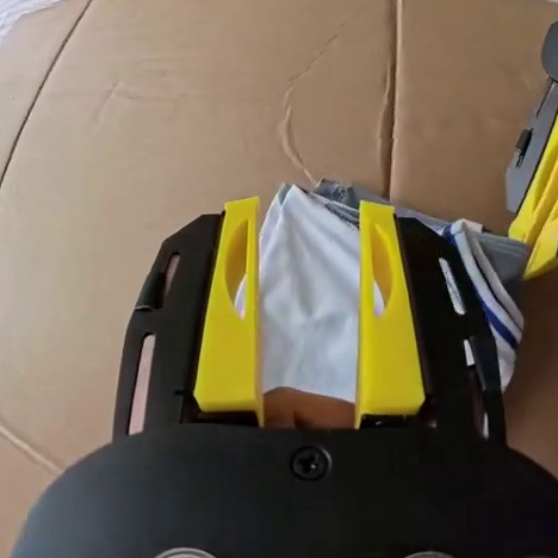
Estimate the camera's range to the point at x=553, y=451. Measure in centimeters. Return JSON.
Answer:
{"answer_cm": 31.2}
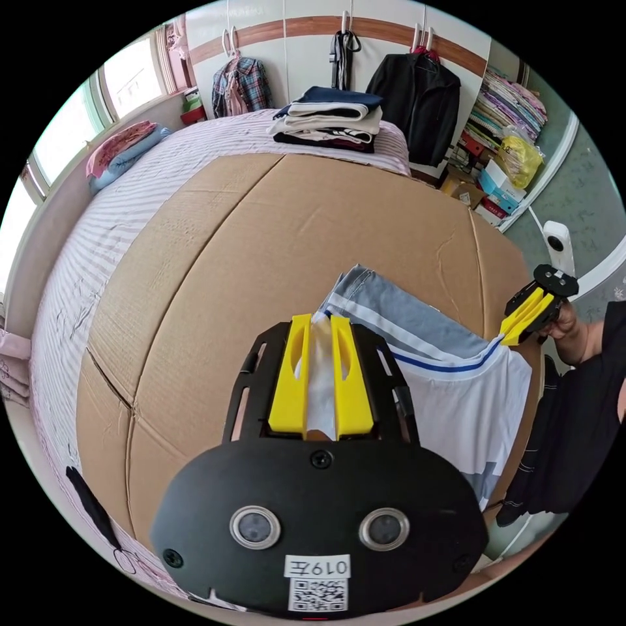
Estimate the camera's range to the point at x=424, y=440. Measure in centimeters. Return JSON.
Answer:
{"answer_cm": 25.1}
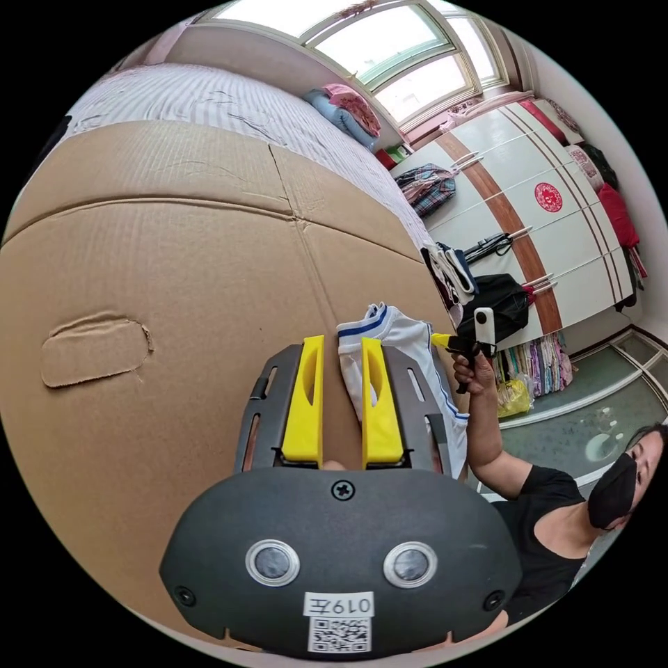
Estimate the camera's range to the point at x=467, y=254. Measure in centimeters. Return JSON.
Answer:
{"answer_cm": 234.8}
